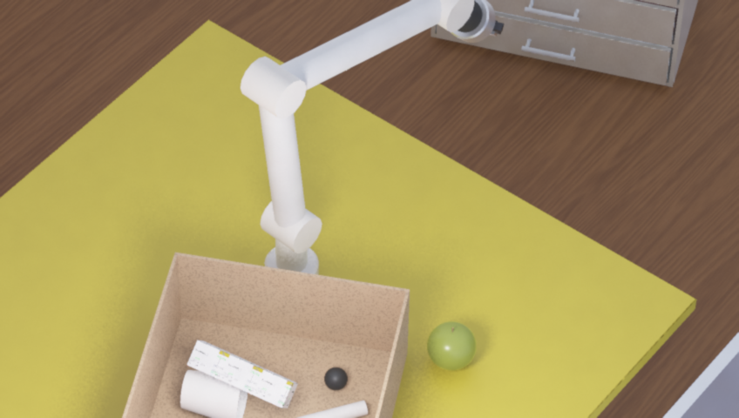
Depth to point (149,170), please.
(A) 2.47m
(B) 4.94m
(B)

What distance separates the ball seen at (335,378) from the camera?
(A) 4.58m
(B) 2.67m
(A)

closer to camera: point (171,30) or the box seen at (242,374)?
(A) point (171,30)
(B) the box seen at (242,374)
(B)

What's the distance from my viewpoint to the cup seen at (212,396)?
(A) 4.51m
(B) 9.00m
(A)

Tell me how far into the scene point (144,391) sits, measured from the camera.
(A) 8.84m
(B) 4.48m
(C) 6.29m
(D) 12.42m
(B)

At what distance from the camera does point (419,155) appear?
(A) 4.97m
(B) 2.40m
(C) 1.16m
(A)

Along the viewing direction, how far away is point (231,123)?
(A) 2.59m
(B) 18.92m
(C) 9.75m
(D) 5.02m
(D)

